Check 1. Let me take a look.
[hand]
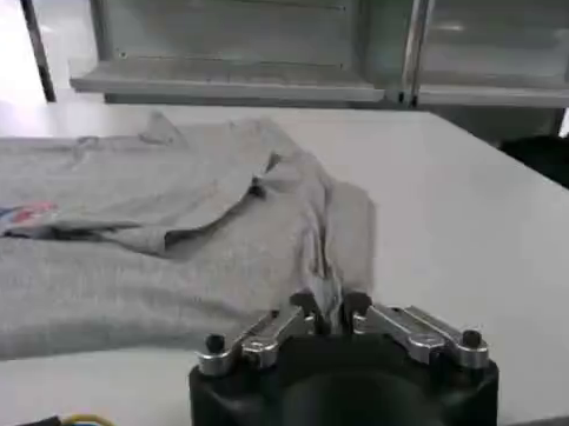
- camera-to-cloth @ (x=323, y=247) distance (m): 0.282
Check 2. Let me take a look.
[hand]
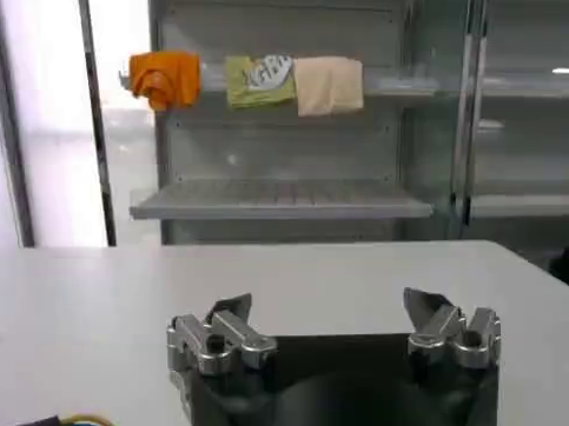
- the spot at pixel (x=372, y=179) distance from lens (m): 1.527
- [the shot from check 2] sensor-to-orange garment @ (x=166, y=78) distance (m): 1.090
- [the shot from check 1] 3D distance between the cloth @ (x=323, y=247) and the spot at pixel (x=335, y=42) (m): 1.392
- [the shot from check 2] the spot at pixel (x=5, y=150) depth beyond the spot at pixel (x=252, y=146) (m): 0.272
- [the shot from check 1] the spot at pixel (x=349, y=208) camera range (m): 0.340
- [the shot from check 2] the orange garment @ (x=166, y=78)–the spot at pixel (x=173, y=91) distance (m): 0.037
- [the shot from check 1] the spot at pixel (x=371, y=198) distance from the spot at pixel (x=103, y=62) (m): 1.231
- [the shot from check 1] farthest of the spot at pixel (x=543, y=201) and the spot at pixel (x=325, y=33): spot at pixel (x=325, y=33)
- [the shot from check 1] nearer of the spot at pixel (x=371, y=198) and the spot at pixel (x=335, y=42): spot at pixel (x=371, y=198)
